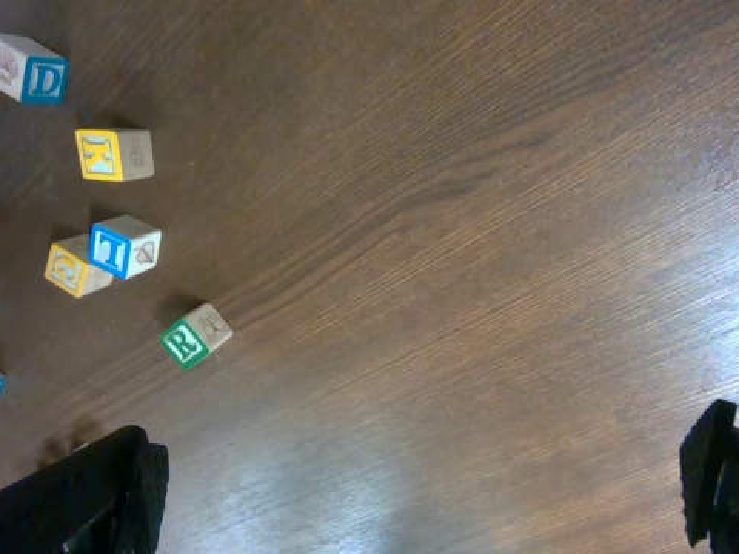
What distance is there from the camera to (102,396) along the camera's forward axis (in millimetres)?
432

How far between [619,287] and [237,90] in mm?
259

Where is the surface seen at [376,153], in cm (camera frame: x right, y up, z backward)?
(0.5, 7.4, -30.0)

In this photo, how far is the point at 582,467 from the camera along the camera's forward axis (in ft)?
1.07

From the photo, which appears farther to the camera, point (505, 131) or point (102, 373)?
point (102, 373)

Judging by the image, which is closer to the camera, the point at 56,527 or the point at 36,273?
the point at 56,527

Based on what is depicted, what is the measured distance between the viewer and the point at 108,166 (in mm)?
320

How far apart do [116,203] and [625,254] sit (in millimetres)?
340

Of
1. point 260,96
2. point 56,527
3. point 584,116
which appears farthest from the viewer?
point 260,96

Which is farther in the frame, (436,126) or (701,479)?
(436,126)

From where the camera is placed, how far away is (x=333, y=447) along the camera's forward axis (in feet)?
1.25

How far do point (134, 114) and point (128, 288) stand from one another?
5.06 inches

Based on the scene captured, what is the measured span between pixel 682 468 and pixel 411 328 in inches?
9.50

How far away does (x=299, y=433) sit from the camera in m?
0.39

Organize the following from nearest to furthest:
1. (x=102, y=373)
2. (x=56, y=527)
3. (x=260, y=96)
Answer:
(x=56, y=527)
(x=260, y=96)
(x=102, y=373)

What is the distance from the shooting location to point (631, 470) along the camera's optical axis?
1.043ft

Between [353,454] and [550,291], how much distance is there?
0.630 ft

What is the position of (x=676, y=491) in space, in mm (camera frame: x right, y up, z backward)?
(202, -141, -314)

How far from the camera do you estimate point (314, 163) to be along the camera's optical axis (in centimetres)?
31.3

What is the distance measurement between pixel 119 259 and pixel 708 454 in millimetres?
344

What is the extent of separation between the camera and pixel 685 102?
24.6 cm

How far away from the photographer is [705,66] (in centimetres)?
23.9

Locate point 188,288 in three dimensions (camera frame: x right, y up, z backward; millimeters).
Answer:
(-130, -8, -370)
